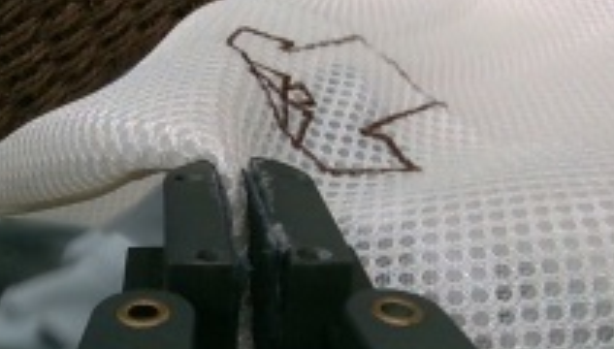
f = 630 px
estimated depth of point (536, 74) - 272 millimeters.
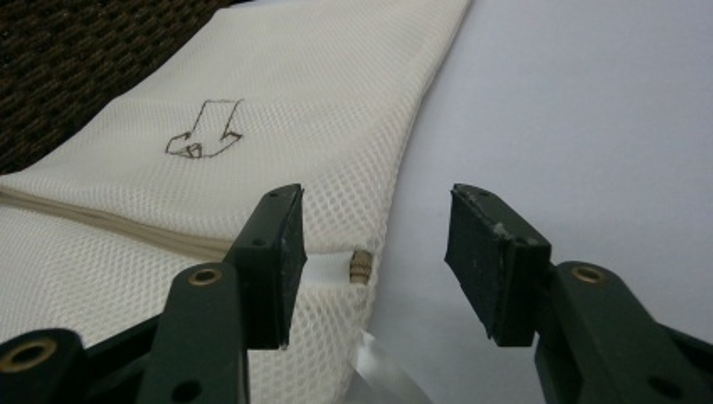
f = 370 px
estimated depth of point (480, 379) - 106 millimeters.
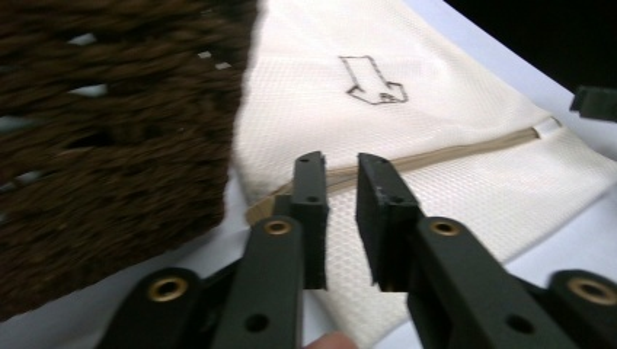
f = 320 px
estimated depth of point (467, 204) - 201 millimeters.
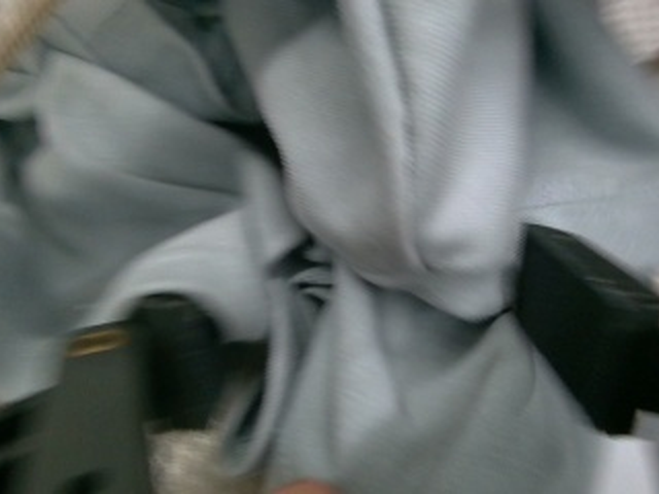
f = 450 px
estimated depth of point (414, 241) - 84 millimeters.
